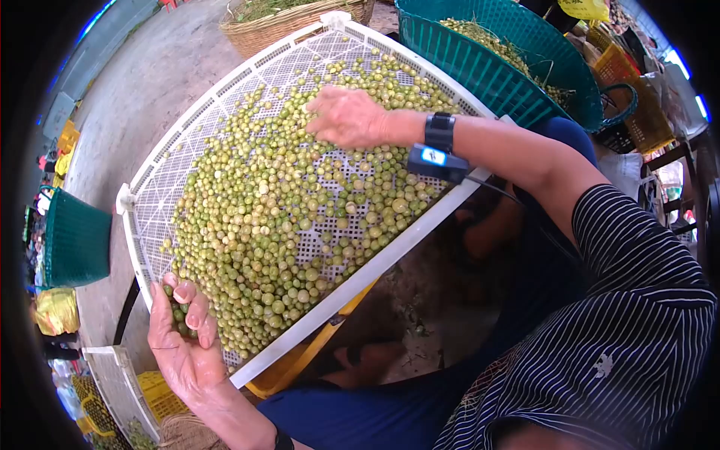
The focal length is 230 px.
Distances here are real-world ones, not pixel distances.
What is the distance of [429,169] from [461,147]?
0.178ft

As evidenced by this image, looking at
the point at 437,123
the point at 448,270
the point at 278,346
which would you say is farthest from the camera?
the point at 448,270

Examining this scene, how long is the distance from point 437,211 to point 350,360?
1.494ft

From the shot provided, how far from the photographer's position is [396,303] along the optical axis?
0.650 metres

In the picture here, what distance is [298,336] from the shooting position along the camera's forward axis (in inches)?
11.85

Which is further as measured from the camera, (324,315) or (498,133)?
(324,315)

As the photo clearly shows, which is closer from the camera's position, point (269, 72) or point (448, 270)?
point (269, 72)

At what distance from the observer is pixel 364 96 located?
11.39 inches

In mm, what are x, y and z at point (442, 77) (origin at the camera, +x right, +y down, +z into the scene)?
(140, -328, 371)

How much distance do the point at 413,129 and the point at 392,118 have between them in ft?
0.112

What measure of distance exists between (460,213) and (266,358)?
609 millimetres

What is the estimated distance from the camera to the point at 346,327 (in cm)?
63.9

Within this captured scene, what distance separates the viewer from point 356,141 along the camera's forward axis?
0.983 feet

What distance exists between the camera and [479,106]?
362 mm

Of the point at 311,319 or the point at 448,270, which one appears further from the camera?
the point at 448,270

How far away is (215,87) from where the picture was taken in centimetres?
37.6

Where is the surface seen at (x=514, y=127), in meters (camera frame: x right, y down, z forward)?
(0.168, -0.133, 0.215)

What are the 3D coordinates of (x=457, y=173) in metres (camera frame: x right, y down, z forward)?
(0.098, -0.076, 0.249)

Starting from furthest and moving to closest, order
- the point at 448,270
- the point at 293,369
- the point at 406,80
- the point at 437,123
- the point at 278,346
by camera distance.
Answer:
the point at 448,270 → the point at 406,80 → the point at 293,369 → the point at 278,346 → the point at 437,123

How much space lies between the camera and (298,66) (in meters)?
0.416

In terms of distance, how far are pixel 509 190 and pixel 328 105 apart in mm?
370

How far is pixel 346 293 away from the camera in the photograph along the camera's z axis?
12.00 inches

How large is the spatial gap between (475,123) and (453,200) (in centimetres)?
11.9
